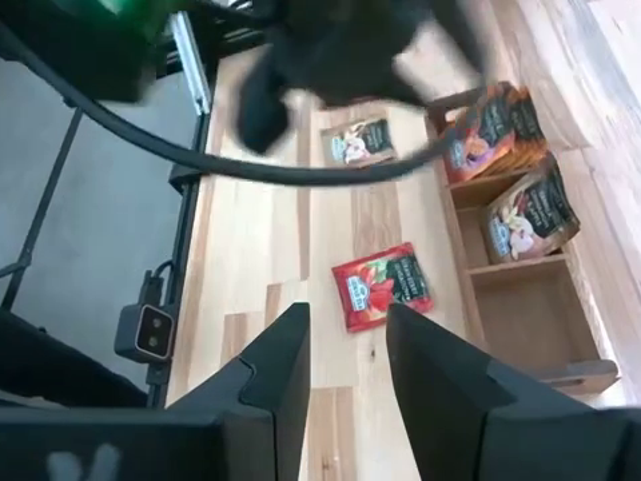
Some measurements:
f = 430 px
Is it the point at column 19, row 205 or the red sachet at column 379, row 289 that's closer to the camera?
the red sachet at column 379, row 289
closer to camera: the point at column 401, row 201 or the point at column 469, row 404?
the point at column 469, row 404
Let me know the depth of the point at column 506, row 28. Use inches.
around 19.0 inches
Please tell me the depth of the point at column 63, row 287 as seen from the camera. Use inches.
around 69.5 inches
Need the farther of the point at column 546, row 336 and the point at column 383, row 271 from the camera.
the point at column 383, row 271
